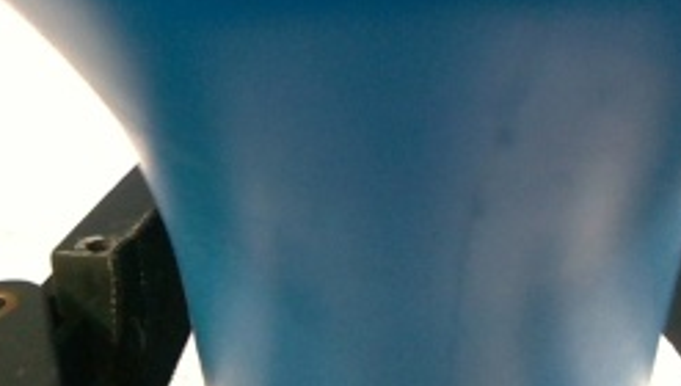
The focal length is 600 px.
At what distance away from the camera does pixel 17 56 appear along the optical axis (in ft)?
0.904

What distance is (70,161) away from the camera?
22.2 cm

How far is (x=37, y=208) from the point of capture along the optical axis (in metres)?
0.206

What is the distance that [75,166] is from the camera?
0.219 metres

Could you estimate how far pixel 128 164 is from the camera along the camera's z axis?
21.7cm

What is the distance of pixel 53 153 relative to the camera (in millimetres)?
226

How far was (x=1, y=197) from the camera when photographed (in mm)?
211
